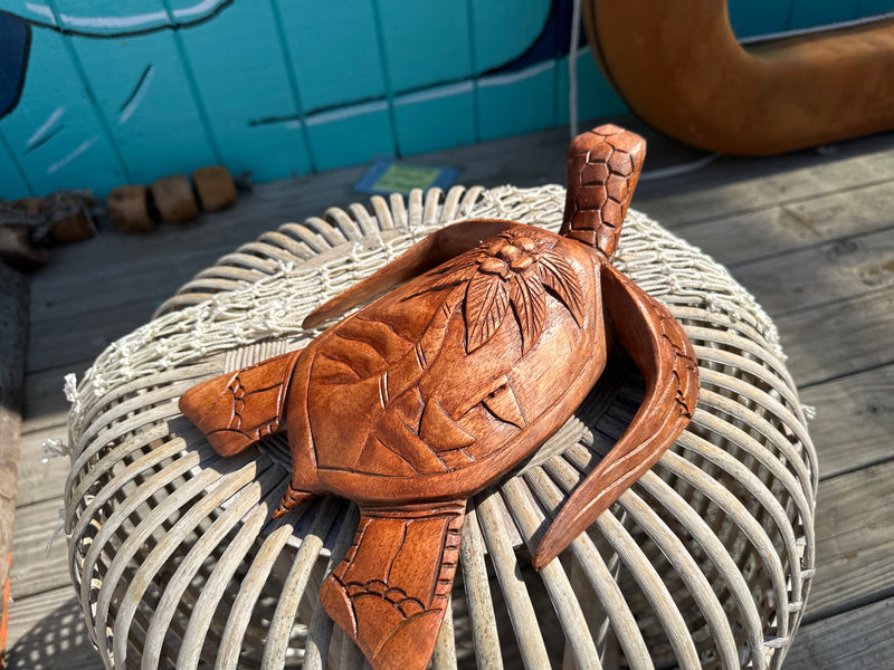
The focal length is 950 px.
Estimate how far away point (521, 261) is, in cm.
57.8
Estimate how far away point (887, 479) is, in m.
0.793
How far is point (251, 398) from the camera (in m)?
0.594
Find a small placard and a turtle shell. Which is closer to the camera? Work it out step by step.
Small placard: at (403, 178), depth ≈ 119.1 cm
Turtle shell: at (449, 372), depth ≈ 55.1 cm
Depths: 55.1 < 119.1
Closer: turtle shell
